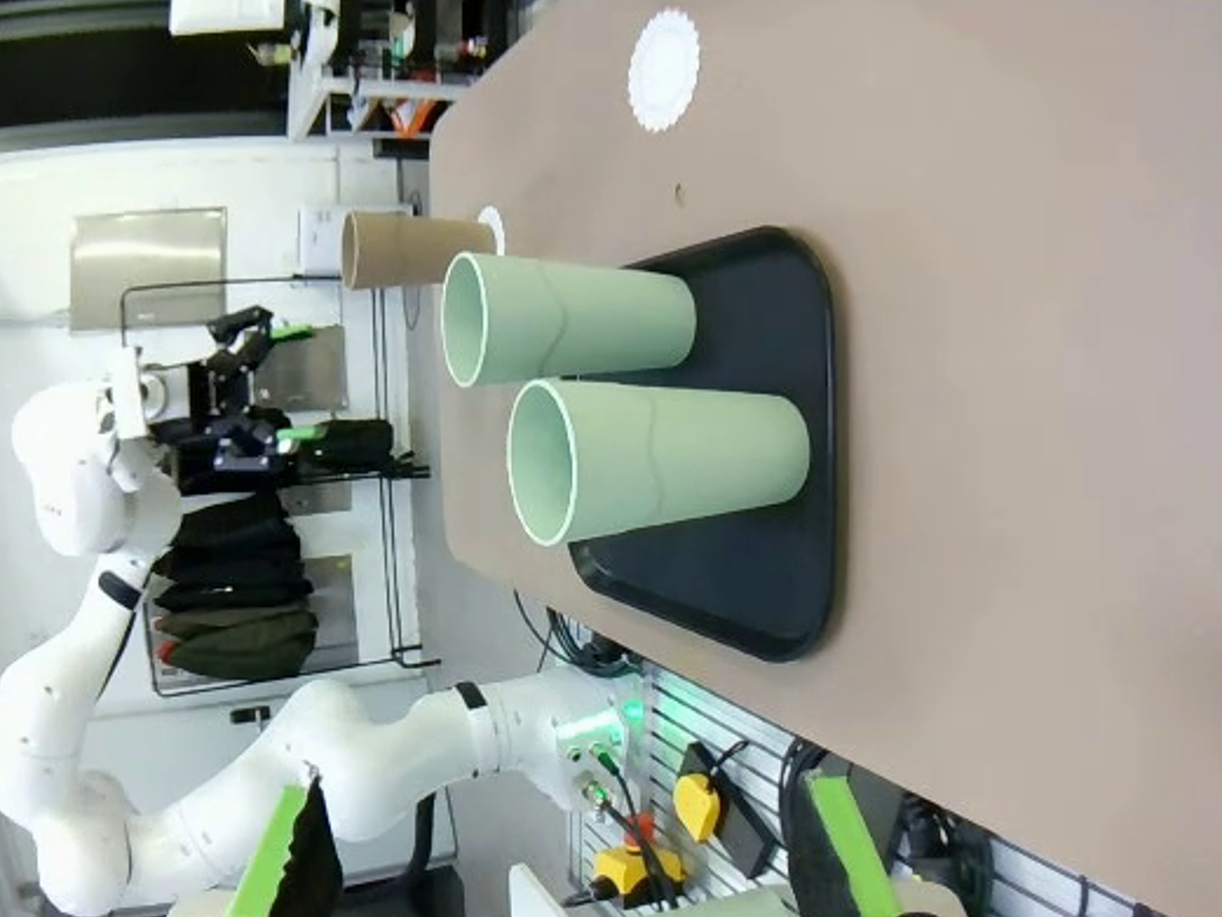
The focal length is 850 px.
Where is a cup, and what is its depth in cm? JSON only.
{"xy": [524, 320], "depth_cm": 49.9}
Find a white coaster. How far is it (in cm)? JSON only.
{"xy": [664, 57], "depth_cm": 54.5}
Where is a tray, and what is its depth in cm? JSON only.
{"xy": [742, 582], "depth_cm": 55.3}
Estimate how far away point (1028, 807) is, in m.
0.350
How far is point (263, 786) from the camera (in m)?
0.865
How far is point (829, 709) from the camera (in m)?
0.484
